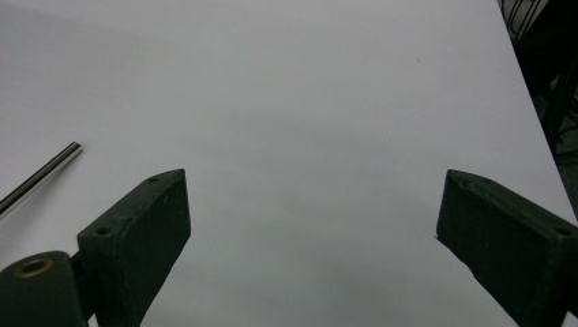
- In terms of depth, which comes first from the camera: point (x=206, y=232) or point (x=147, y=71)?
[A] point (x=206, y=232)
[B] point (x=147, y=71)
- A
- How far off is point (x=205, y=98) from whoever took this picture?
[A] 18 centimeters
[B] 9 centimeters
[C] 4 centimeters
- A
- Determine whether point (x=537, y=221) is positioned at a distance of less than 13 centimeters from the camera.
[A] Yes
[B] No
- A
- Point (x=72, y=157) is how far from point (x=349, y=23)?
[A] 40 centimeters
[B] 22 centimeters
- B
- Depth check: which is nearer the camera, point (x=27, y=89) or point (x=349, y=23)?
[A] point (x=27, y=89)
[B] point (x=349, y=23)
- A
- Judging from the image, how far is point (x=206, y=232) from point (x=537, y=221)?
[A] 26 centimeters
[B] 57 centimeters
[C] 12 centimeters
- C
